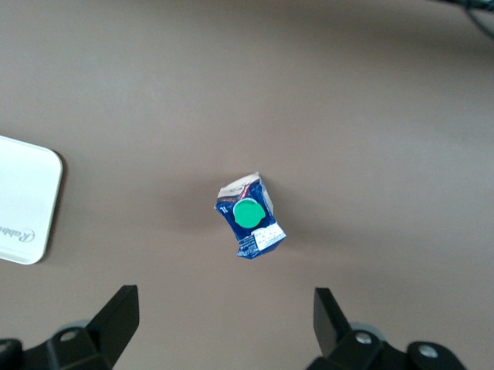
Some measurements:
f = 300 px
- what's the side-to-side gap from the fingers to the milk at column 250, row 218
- 0.014 metres to the right
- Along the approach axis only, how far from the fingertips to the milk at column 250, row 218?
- 0.183 metres
